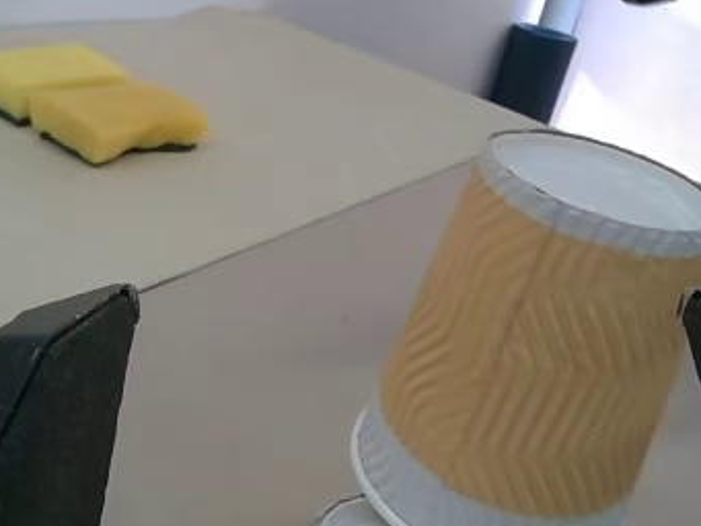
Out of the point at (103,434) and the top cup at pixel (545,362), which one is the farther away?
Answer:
top cup at pixel (545,362)
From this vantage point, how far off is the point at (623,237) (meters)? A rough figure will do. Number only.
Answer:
0.14
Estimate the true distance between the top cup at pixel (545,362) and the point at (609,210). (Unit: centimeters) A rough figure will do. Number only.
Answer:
3
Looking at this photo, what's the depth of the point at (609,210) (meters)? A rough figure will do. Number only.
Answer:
0.14
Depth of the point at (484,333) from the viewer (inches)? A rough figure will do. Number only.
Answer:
6
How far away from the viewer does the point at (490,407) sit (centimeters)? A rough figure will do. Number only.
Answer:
16
